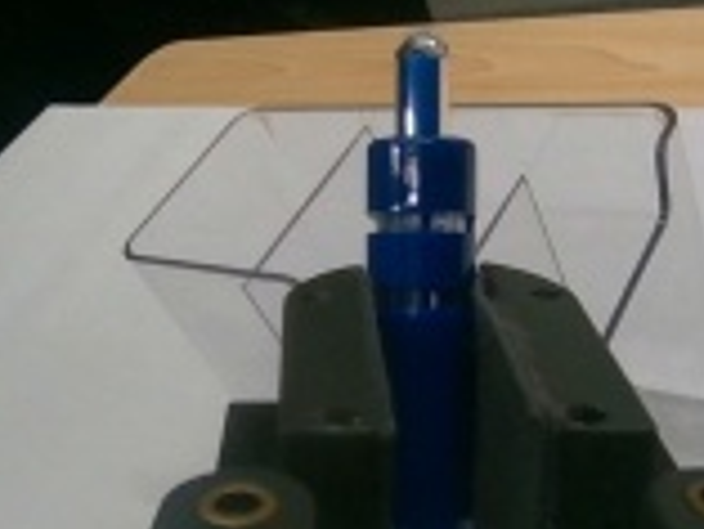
For the surface at (486, 472) and the surface at (347, 11), whose distance to the camera is larger? The surface at (347, 11)
How much larger is the depth of the surface at (172, 383) than that of the surface at (423, 190)? Approx. 267 mm
Please tell me the depth of the blue pen near (419, 325) as seen from the camera. Approx. 99 mm
Compared with the surface at (647, 212), is the surface at (491, 490) farther from the camera? (Y/N) N
Along the viewing direction, how far away is the surface at (29, 2)? Approx. 1365 mm
How far is it from the blue pen near (419, 325) over to the surface at (486, 472)? Approx. 16 mm
